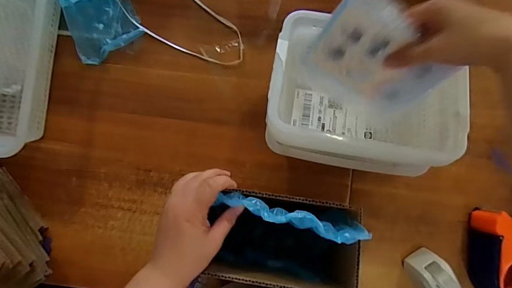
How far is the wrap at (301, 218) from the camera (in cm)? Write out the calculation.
Edge pixels: (219, 193), (371, 237)
Actual size ≈ 18.2 cm
Size in pixels = √((371 − 219)² + (237 − 193)²) = 158 px
Focal length ≈ 320 px
Depth = focal length × actual size ÷ size in pixels = 320 × 18.2 ÷ 158 = 36.9 cm
